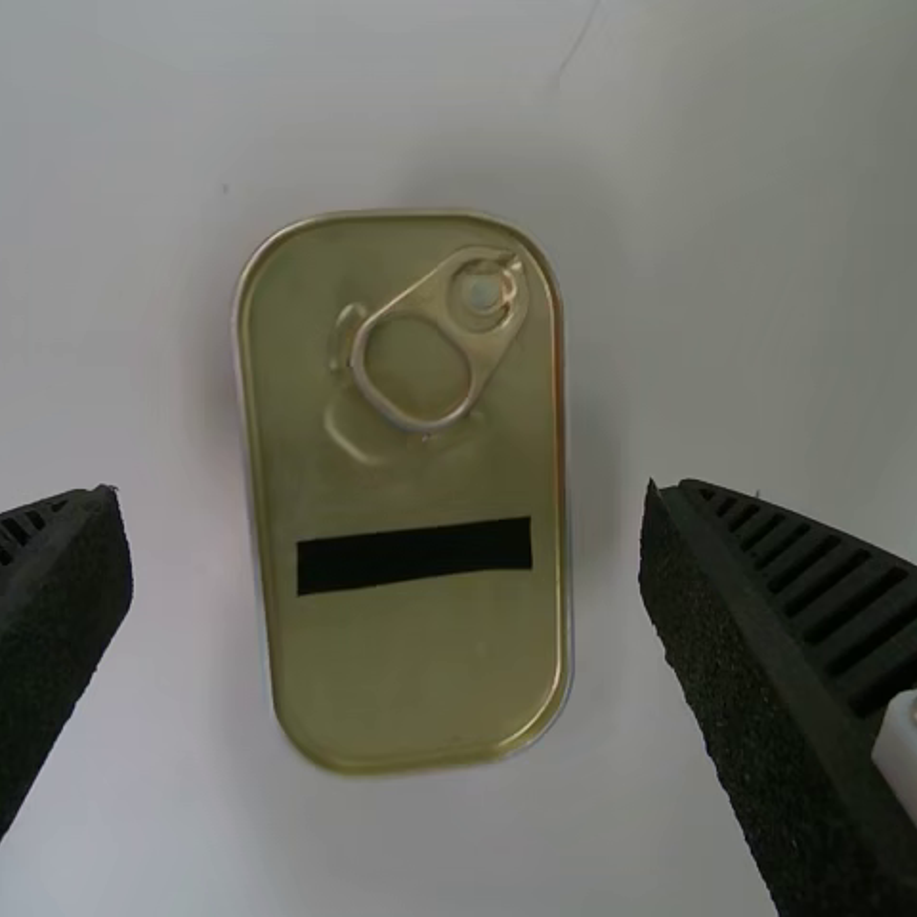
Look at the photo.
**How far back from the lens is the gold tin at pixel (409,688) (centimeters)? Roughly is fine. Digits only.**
14

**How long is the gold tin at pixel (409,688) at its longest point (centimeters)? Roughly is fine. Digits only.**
10

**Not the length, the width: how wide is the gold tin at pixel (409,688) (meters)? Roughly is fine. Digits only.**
0.05

